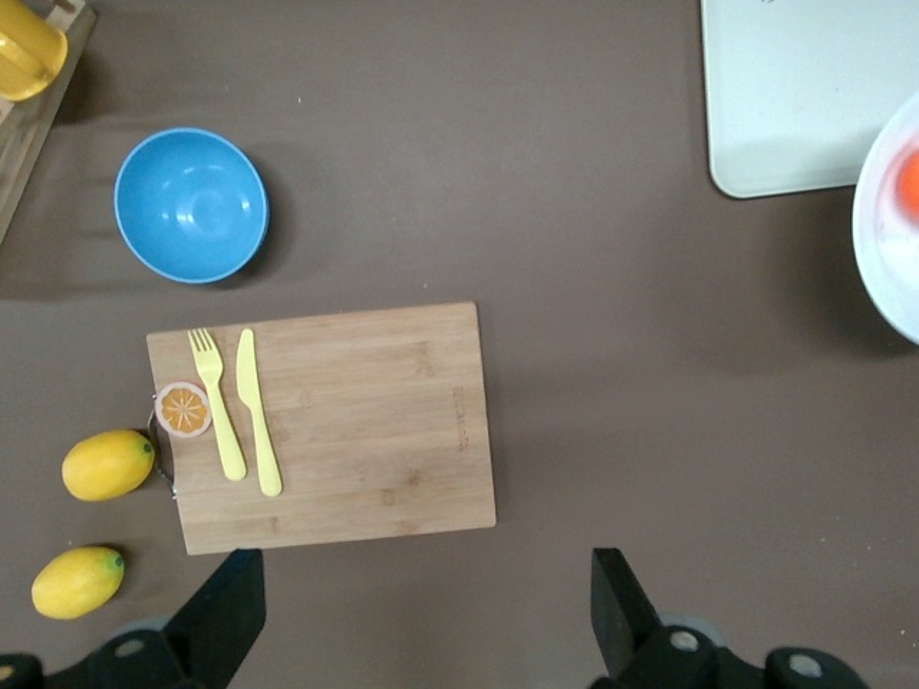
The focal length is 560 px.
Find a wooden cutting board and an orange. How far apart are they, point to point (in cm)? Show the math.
Wooden cutting board: at (375, 394), depth ≈ 56.3 cm
Orange: at (183, 409), depth ≈ 55.8 cm
Offset in the image plane ≈ 19.5 cm
Depth offset = 56.3 - 55.8 = 0.5 cm
Straight-line distance = √(offset in the image plane² + depth offset²) = √(19.5² + 0.5²) = 19.5 cm
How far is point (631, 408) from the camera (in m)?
0.584
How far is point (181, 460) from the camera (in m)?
0.569
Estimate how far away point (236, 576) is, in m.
0.133
